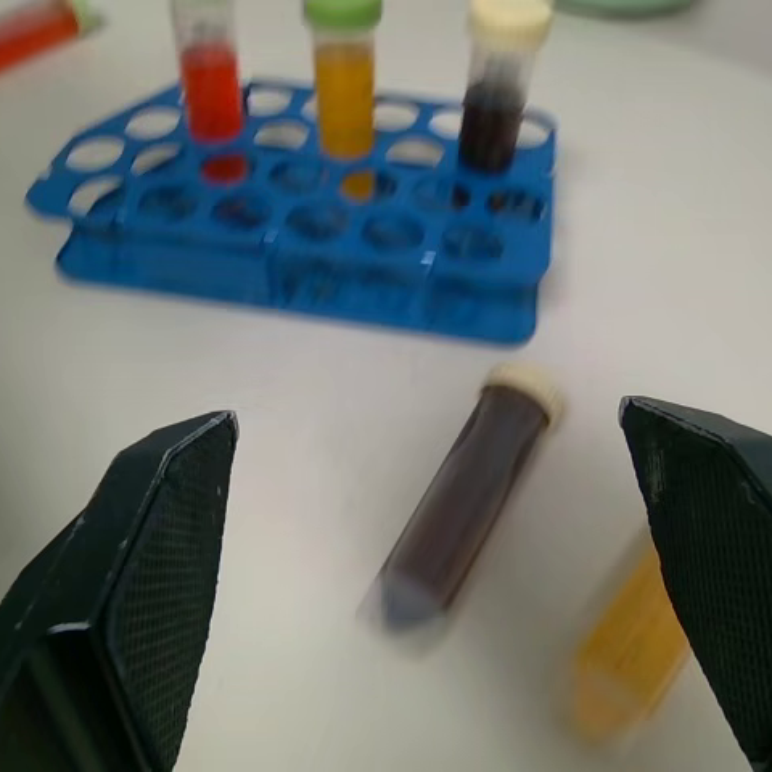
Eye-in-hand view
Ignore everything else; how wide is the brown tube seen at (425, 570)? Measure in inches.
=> 1.0 in
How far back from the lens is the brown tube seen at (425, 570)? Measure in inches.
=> 8.0 in
